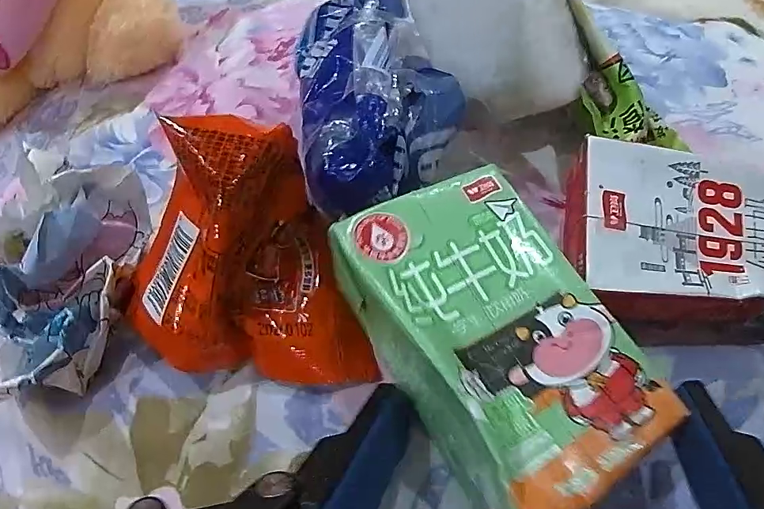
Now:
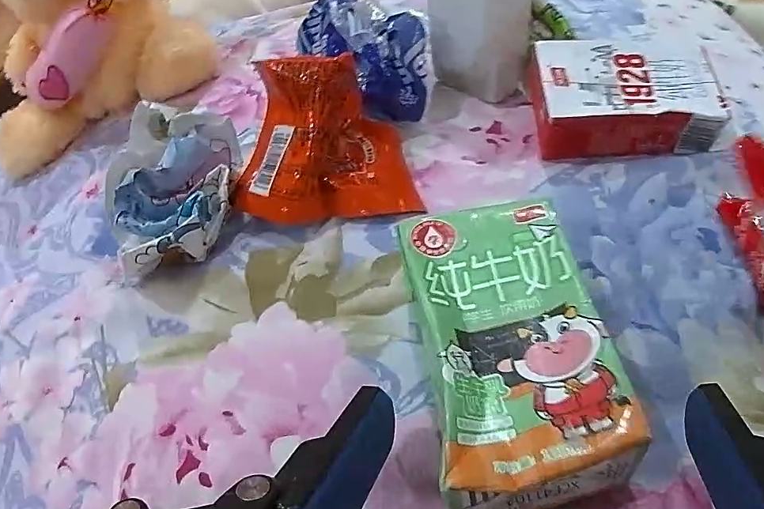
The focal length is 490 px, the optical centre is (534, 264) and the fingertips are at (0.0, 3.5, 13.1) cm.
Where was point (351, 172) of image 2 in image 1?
[275, 308]
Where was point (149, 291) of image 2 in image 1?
[28, 412]
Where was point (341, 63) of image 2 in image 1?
[271, 142]
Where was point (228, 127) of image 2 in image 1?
[132, 185]
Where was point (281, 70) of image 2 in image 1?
[186, 139]
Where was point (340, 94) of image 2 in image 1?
[271, 184]
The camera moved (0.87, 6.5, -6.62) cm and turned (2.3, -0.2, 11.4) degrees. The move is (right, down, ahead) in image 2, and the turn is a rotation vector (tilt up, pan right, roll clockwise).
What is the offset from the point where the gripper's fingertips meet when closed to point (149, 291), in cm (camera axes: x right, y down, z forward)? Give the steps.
Same point in image 1: (28, 412)
Lens distortion: too large to triangulate
Depth ≈ 14.7 cm
Right of the camera ≈ -15.0 cm
Down from the camera ≈ 1.0 cm
Offset = (right, down, depth) − fingertips = (-15.0, 1.0, 14.7) − (0.0, 3.5, 13.1) = (-15.0, -2.5, 1.6) cm
Would the fingertips close on that exact spot? no
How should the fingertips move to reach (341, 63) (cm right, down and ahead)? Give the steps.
Same point in image 1: (271, 142)
Lens distortion: too large to triangulate
Depth ≈ 16.5 cm
Right of the camera ≈ -7.4 cm
Down from the camera ≈ -7.7 cm
Offset = (right, down, depth) − fingertips = (-7.4, -7.7, 16.5) − (0.0, 3.5, 13.1) = (-7.4, -11.2, 3.4) cm
Would the fingertips close on that exact spot? no
